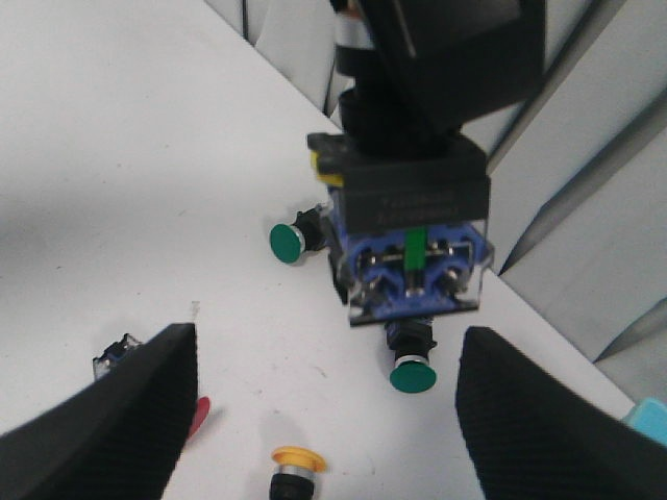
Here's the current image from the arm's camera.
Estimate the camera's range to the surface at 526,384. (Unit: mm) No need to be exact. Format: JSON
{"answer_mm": 88}
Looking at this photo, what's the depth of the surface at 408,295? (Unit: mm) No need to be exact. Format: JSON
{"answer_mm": 131}
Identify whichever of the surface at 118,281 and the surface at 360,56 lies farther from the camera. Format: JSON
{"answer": "surface at 118,281"}
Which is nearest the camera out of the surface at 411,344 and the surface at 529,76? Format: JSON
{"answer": "surface at 529,76"}
